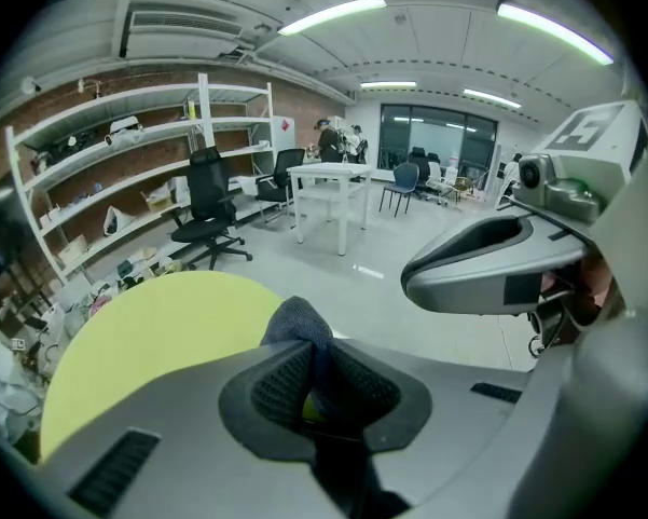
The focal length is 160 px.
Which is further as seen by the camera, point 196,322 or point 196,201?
point 196,201

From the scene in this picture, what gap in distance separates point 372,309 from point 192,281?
1160mm

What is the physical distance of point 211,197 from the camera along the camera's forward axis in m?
1.432

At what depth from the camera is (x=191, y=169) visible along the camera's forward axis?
1322mm

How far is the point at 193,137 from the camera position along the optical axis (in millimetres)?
1619

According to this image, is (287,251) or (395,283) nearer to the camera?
(395,283)

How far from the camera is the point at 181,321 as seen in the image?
0.725ft

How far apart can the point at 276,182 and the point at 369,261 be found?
174.5cm

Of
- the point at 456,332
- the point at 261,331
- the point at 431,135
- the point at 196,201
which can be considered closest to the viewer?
the point at 261,331

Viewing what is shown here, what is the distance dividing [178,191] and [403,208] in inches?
141.25

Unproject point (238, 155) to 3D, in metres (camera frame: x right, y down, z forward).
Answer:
(-1.454, -1.795, 2.363)

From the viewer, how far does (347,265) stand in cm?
159.6

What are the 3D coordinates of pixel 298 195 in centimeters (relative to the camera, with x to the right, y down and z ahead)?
(-25.8, -64.3, 158.2)

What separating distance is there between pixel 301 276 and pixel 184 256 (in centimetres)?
157.0

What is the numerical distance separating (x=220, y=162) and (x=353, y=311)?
1.924 m

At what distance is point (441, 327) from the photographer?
1.029 meters

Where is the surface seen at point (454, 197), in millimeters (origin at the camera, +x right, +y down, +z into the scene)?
(3784, -1783, 3915)

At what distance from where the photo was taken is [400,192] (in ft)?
7.930

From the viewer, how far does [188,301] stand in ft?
0.832

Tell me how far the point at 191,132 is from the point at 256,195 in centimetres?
136.7

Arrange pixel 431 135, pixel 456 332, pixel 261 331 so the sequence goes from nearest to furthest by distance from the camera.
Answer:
pixel 261 331
pixel 456 332
pixel 431 135

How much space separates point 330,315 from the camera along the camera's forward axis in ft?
3.790

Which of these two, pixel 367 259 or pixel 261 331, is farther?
pixel 367 259
